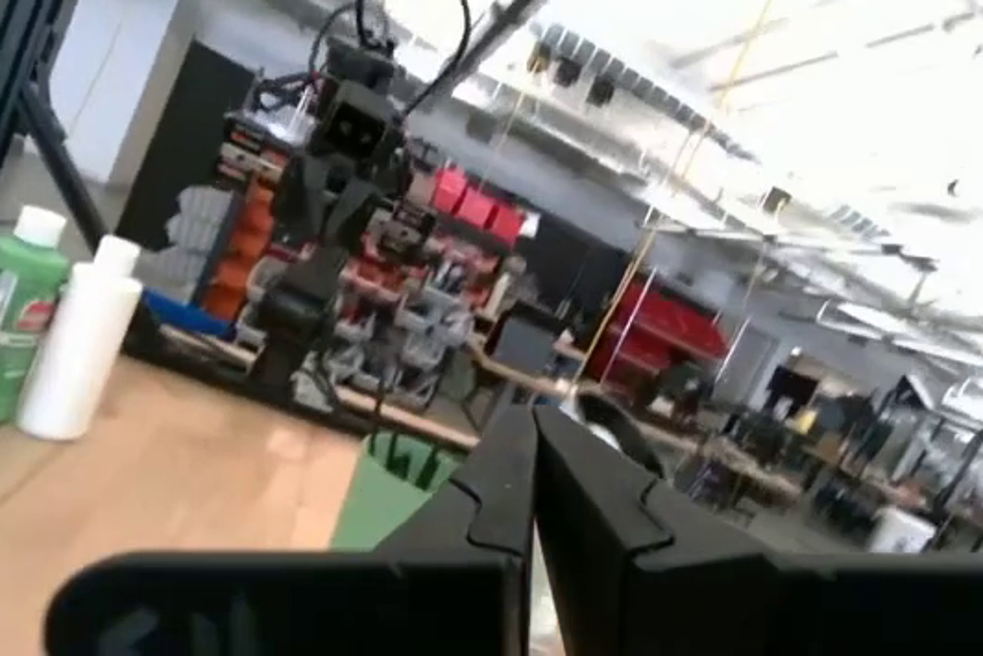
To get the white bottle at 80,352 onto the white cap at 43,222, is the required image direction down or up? Up.
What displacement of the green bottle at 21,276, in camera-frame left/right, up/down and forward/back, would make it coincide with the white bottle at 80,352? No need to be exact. 23 mm to the right, 55 mm down, 30 mm forward.
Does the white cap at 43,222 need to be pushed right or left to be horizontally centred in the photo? Right.
